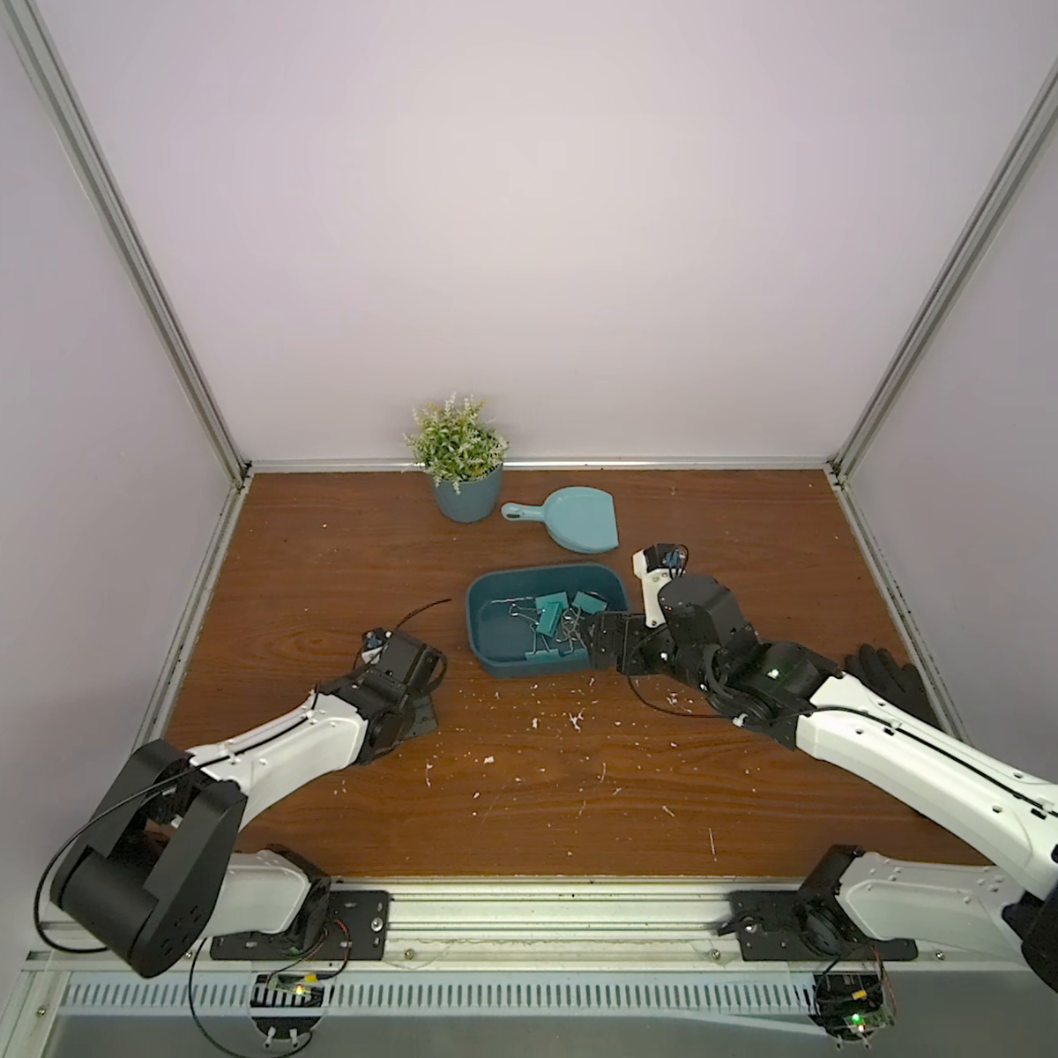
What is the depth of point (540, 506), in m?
1.139
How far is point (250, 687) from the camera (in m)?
0.954
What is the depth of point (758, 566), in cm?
109.6
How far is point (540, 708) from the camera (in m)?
0.924
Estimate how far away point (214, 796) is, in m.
0.446
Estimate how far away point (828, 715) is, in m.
0.519
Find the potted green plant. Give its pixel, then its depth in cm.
(454, 441), 102.9 cm
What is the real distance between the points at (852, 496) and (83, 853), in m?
1.297
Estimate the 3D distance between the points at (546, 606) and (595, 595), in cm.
8.2
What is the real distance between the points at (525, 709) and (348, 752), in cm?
36.2
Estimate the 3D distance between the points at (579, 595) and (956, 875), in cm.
57.7
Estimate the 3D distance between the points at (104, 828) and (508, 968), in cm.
49.7
